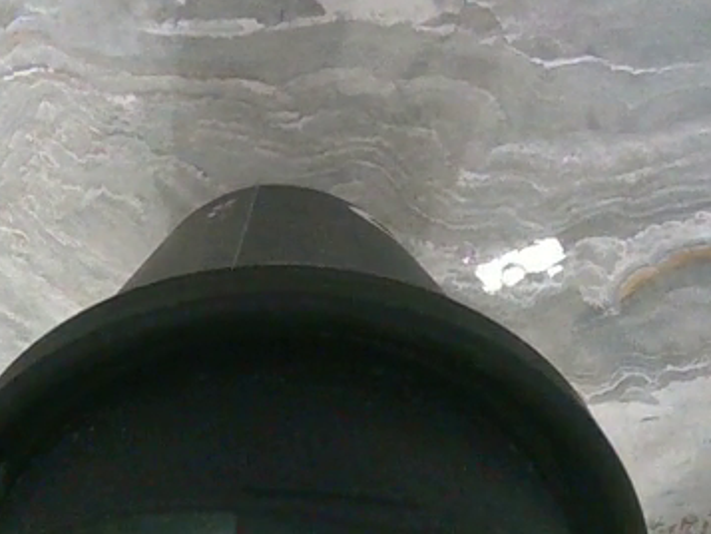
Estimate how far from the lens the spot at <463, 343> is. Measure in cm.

It's about 7.9 centimeters away.

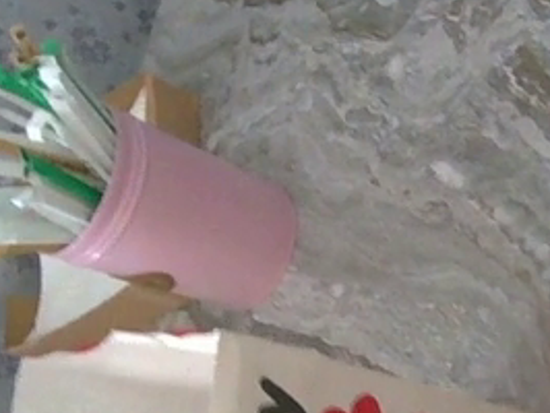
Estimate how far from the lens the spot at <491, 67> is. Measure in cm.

It's about 53.4 centimeters away.

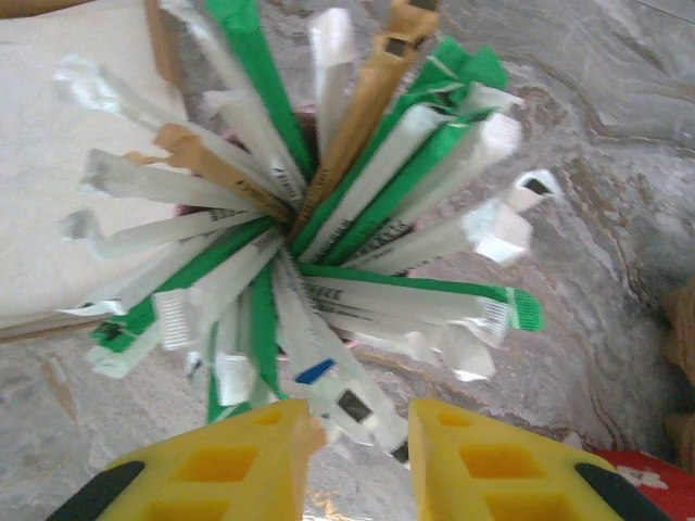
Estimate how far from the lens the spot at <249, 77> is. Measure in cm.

It's about 14.6 centimeters away.

